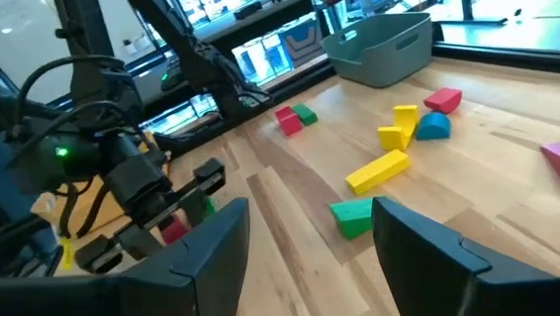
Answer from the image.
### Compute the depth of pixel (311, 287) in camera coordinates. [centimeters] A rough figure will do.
around 28 cm

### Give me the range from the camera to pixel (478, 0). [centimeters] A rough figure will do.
around 314 cm

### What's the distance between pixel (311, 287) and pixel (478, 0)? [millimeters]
around 3834 mm

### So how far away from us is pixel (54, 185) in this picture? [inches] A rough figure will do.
around 13 in

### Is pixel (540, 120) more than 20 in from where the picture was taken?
no

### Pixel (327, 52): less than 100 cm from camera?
yes

